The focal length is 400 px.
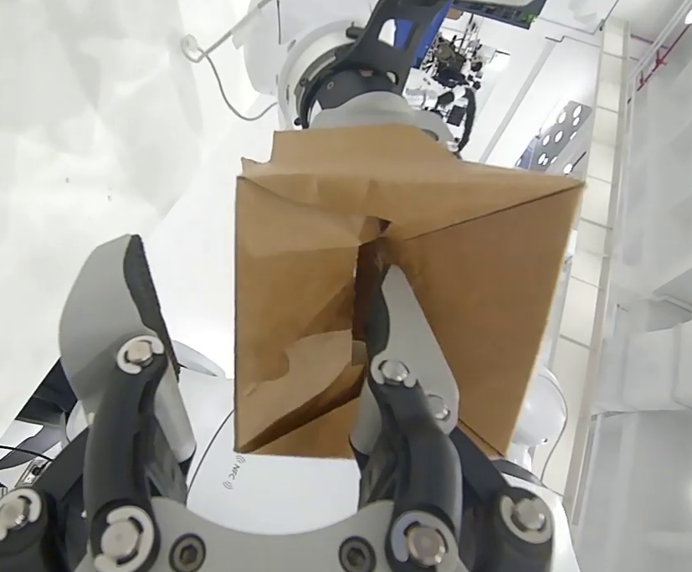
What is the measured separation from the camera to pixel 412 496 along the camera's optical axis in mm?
68

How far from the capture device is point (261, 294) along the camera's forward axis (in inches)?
4.29

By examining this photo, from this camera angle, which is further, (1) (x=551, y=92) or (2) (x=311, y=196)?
(1) (x=551, y=92)

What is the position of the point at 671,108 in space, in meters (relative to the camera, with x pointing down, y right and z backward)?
(-2.328, 4.262, -5.703)

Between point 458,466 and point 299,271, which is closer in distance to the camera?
point 458,466

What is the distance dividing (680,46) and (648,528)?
6075 millimetres

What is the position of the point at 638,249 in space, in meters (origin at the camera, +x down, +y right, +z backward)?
(-0.471, 3.676, -5.608)

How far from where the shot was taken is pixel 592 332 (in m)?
5.425

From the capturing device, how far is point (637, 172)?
6.027 m

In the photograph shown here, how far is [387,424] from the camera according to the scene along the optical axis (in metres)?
0.088

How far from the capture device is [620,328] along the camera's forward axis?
5.211m

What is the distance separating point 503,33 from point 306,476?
25.625ft

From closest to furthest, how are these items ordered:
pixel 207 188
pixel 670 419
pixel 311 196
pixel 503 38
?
pixel 311 196 < pixel 207 188 < pixel 670 419 < pixel 503 38

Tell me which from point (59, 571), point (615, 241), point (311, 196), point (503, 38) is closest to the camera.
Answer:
point (59, 571)

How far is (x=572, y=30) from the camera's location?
21.941 feet

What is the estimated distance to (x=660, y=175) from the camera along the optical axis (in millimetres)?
5657

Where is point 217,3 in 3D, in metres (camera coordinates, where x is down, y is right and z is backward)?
(-0.282, -0.124, -0.369)

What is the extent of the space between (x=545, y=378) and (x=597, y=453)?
5243 millimetres

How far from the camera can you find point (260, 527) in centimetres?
42.6

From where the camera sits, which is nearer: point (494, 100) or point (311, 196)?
point (311, 196)

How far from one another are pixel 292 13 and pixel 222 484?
46.4 centimetres

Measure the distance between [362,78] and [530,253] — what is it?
0.517 ft

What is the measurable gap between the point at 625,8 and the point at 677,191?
3197 millimetres
